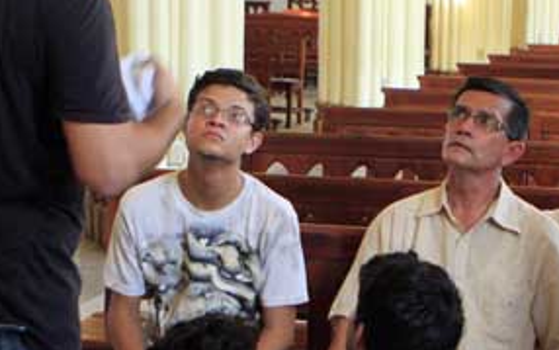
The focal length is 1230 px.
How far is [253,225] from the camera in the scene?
10.8 feet

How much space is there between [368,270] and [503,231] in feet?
3.06

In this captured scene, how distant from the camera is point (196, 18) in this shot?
6.98 metres

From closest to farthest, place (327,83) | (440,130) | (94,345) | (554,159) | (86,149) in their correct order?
(86,149), (94,345), (554,159), (440,130), (327,83)

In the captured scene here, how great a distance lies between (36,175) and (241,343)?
454 millimetres

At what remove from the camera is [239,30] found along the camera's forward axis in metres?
7.21

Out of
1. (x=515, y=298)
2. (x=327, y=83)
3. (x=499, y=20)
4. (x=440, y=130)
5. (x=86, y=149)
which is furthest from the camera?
(x=499, y=20)

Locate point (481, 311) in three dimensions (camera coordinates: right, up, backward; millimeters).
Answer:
(533, -362, -3230)

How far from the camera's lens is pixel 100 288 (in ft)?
22.4

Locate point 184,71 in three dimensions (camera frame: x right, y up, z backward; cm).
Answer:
(-53, 58, -701)

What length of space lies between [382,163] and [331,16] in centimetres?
550

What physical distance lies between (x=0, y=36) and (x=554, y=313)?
1.77 meters

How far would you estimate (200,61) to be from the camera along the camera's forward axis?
7.03 m

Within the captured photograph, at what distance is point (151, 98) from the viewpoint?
226 cm

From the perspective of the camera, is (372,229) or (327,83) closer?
(372,229)

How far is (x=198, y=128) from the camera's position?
3254 mm

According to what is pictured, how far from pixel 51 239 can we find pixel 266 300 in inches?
46.9

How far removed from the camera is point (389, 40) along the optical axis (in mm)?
12041

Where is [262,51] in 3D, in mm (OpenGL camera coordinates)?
(-230, 1727, -17378)

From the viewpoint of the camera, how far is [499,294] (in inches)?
127

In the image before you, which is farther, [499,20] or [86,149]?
[499,20]

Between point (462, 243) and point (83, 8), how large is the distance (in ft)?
5.04
